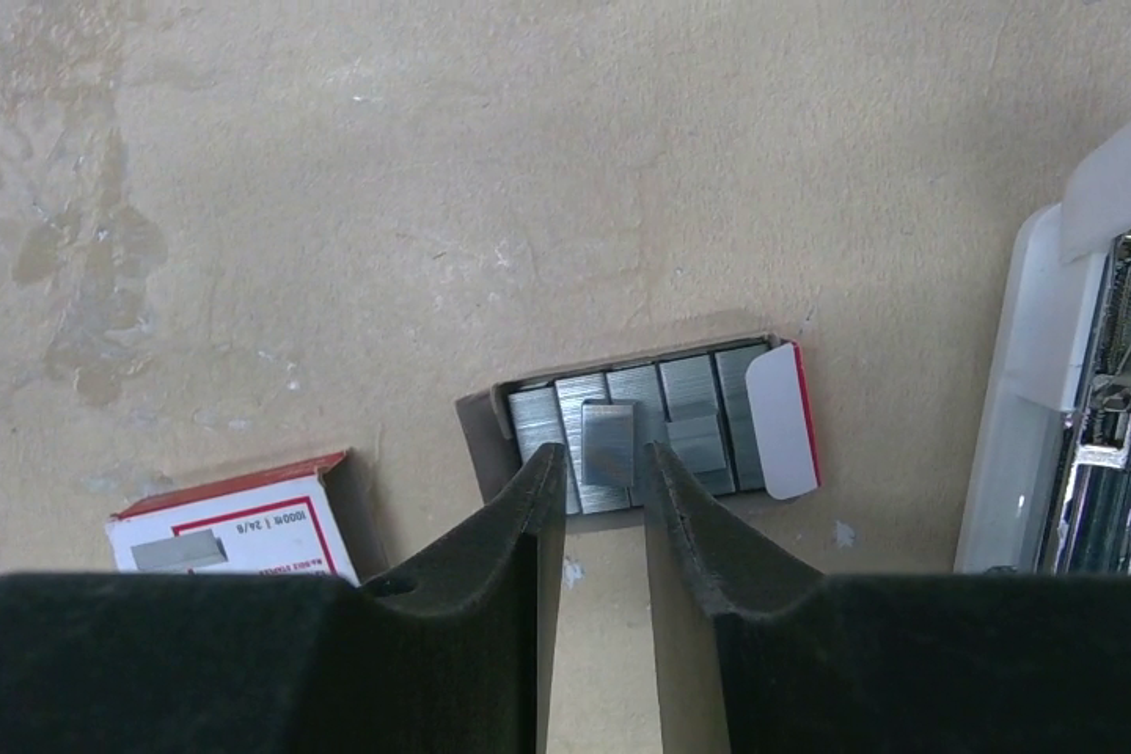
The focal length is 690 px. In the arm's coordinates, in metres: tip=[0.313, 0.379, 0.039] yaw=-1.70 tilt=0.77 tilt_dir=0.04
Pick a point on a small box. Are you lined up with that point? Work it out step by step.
Small box: at (277, 519)
Spot straight below the gripper: (615, 442)
Gap right in the picture ≈ -0.087 m
Gap up in the picture ≈ -0.021 m
Picture right, in the arm's axes = (cos(yaw), sin(yaw)) = (cos(-1.70), sin(-1.70)) = (-0.129, -0.992)
Picture up, in the arm's axes = (-sin(yaw), cos(yaw)) = (0.992, -0.129)
Move = gap right * picture right + gap up * picture up = -0.087 * (-0.129, -0.992) + (-0.021) * (0.992, -0.129) = (-0.010, 0.089) m
New position = tip + move = (0.313, 0.379) + (-0.010, 0.089) = (0.303, 0.468) m
Distance to move = sqrt((-0.010)^2 + 0.089^2) = 0.090 m
Lined up (within 0.02 m)? 0.090 >= 0.02, so no
